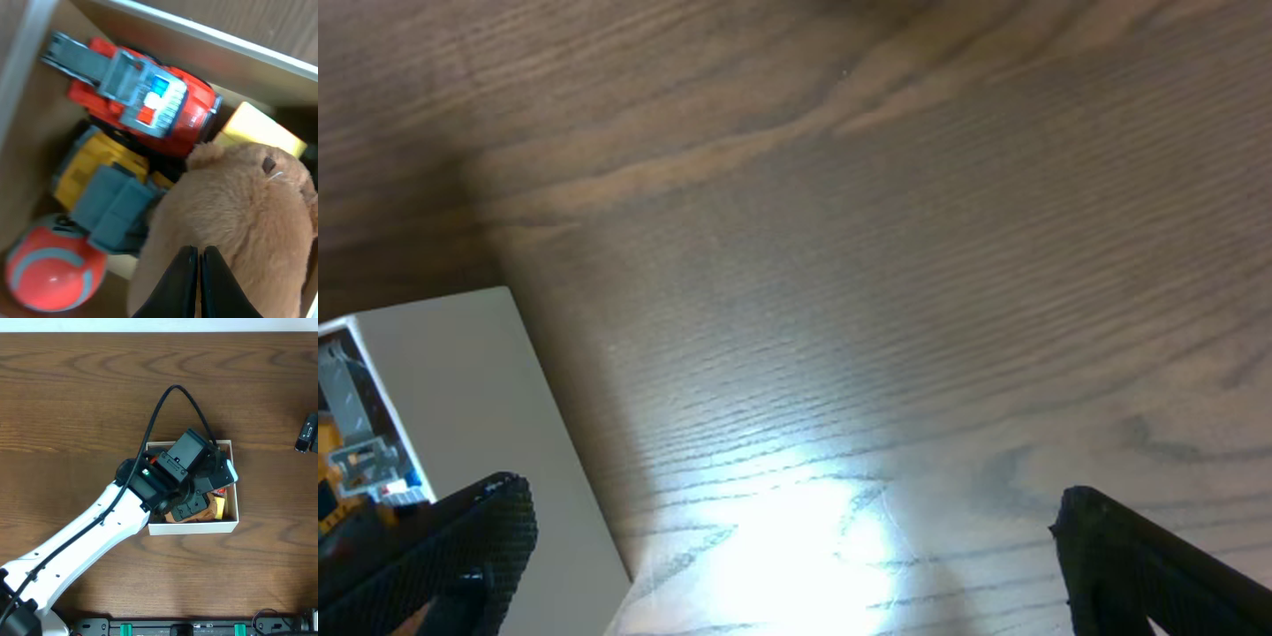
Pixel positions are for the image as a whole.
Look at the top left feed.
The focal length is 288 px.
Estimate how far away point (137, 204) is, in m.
0.16
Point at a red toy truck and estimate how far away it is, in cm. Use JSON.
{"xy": [145, 88], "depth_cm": 16.3}
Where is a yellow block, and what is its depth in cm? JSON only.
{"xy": [264, 132], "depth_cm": 18.1}
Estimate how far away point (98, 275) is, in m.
0.18
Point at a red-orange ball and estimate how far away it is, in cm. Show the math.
Pixel: (55, 270)
Endpoints: (20, 302), (86, 237)
Size in the image = √((86 - 20)² + (302 - 237)²) = 93 px
Physical size ≈ 5.2 cm
Distance = focal length · physical size / size in the image = 288 · 5.2 / 93 = 16.1 cm
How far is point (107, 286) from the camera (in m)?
0.23
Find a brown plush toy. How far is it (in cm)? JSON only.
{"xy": [245, 212], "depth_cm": 10.9}
